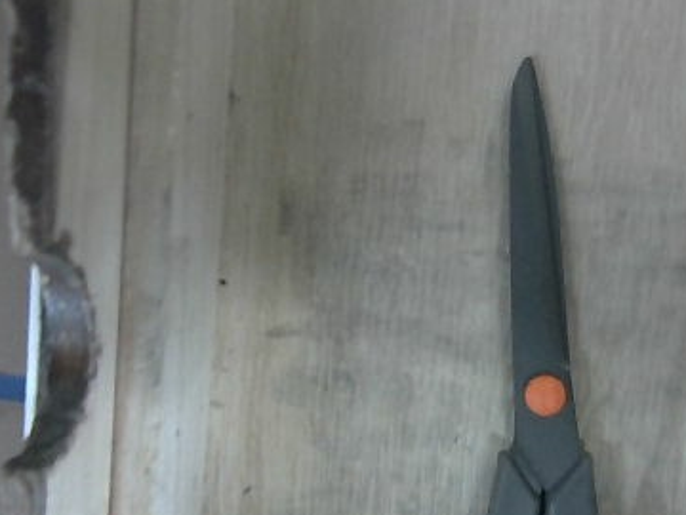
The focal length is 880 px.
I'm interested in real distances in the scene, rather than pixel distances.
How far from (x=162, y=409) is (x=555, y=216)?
0.101 m

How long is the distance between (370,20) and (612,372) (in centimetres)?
10.3

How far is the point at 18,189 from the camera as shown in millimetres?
164

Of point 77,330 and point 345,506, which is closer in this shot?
point 77,330

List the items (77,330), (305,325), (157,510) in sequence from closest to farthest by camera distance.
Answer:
(77,330) → (157,510) → (305,325)

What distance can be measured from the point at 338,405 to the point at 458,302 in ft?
0.130

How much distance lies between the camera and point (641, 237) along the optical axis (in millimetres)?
208

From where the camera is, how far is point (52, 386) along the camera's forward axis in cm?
17.8

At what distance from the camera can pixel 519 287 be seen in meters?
0.210

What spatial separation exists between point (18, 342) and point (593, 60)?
0.797 feet

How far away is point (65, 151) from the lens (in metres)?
0.164

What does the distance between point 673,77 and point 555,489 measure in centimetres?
10.2

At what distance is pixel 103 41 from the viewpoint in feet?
0.564

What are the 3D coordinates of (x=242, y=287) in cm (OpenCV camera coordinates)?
(-2.5, 0.7, 22.1)

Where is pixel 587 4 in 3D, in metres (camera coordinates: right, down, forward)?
(0.058, -0.060, 0.210)

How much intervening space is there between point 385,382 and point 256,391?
0.108 feet

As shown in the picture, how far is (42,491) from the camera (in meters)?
0.165

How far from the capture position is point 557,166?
0.211 meters

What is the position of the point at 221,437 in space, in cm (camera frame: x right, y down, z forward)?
(-3.1, 4.6, 22.4)

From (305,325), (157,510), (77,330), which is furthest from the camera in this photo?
(305,325)

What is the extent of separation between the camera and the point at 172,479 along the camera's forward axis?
0.204m

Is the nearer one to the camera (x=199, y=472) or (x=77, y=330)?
(x=77, y=330)
